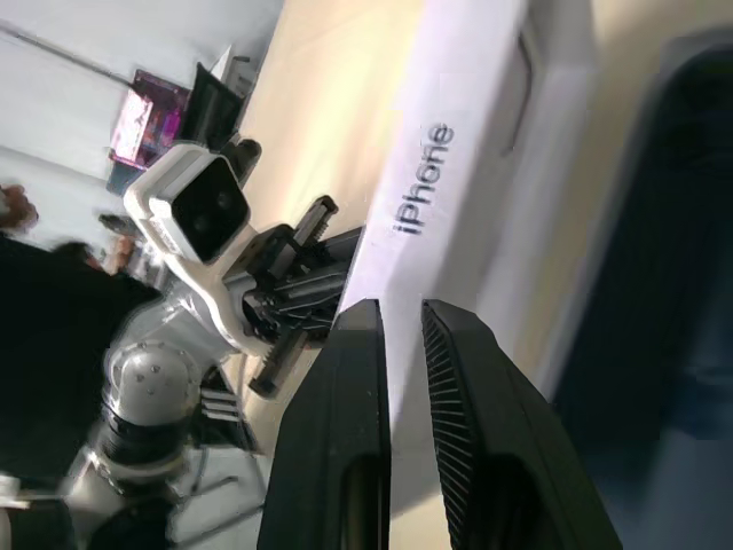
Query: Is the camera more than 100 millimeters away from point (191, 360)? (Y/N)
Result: Y
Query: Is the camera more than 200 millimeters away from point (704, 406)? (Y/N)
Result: N
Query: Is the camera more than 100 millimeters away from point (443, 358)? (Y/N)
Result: N
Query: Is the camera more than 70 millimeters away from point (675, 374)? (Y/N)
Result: Y
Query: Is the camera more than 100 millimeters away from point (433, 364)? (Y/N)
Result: N
